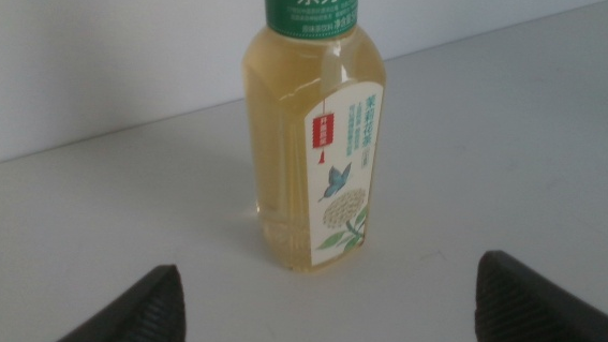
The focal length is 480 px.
Input: how far away is the spot at pixel [98, 244] from the camera in this shot
[A] 125cm
[B] 33cm
[C] 64cm
Output: [B]
Input: Need depth of the tea bottle @ [313, 137] from the camera.
[A] 23cm
[B] 11cm
[C] 3cm
[D] 6cm
Output: [A]
Input: Which is the more distant of the spot at pixel [315, 45] and the spot at pixel [34, 168]?
[A] the spot at pixel [34, 168]
[B] the spot at pixel [315, 45]
Output: [A]
Input: Tell me how far into the scene the spot at pixel [267, 172] sits, measured from the camera.
[A] 15cm
[B] 43cm
[C] 73cm
[D] 26cm
Output: [D]
